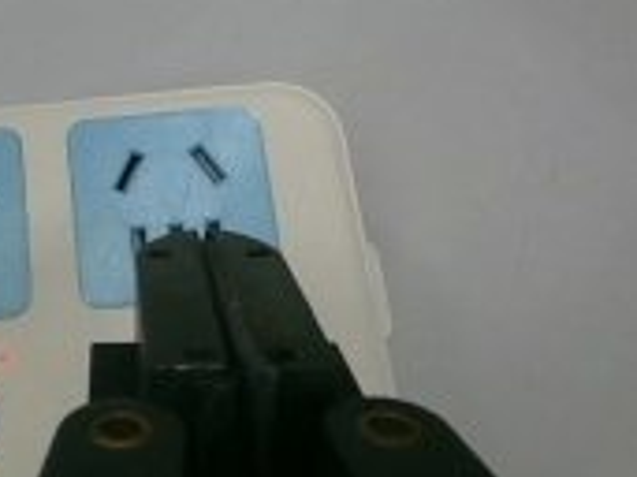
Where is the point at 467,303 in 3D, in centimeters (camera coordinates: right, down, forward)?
(2.9, 1.3, 17.7)

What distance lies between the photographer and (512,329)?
17.7 centimetres

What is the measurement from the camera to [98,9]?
0.598 feet

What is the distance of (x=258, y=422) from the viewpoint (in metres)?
0.077

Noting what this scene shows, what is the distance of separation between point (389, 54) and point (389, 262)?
0.050 meters

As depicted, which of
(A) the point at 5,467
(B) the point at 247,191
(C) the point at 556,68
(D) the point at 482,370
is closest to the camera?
(A) the point at 5,467

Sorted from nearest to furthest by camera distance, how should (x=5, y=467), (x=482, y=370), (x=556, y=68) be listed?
(x=5, y=467) < (x=482, y=370) < (x=556, y=68)

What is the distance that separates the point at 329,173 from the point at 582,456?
0.076 meters

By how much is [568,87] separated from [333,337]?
0.094 m

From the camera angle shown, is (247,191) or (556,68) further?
(556,68)

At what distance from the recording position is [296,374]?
0.077 m

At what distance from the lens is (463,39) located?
19.7cm

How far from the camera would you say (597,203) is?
190 millimetres

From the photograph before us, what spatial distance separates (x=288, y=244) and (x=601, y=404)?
2.98 inches

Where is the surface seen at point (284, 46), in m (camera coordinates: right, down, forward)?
(-0.008, -0.044, 0.188)

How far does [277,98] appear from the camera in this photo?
0.150 meters

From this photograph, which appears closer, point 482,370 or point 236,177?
point 236,177

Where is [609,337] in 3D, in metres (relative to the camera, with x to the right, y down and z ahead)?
(0.057, 0.020, 0.181)

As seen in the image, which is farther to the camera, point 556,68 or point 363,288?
point 556,68

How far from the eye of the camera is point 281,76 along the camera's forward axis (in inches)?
7.30

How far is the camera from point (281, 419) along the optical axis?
0.253 ft

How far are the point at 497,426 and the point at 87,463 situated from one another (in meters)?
0.120

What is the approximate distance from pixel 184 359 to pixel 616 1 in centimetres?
16.7
